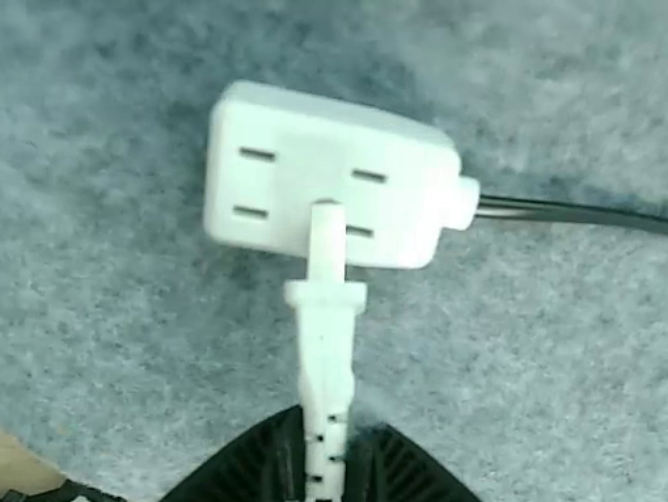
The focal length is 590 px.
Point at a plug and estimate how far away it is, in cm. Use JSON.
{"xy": [288, 150], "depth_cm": 11.1}
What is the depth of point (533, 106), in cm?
12.5
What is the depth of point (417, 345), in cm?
16.0
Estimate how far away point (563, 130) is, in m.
0.128
